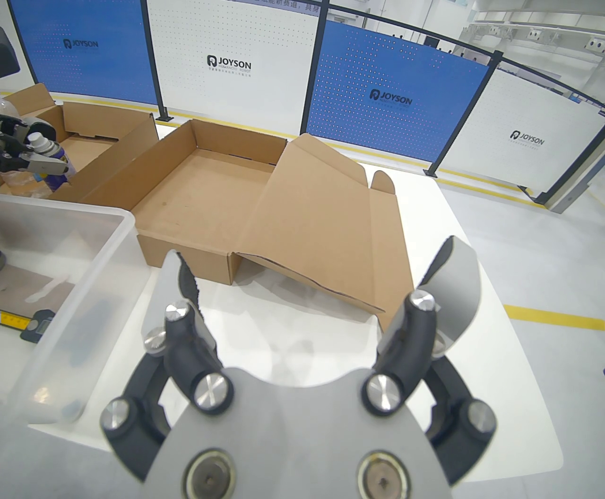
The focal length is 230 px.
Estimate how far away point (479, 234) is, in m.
1.809
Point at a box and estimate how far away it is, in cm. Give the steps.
Position in the image: (209, 194)
Endpoints: (119, 169), (405, 248)
Size in the image = sqrt((405 - 119)**2 + (248 - 169)**2) = 297 px
Real size ~ 48.3 cm
Distance = focal length * real size / size in the image = 230 * 48.3 / 297 = 37.4 cm
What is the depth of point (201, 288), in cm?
29.4
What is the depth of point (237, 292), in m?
0.299
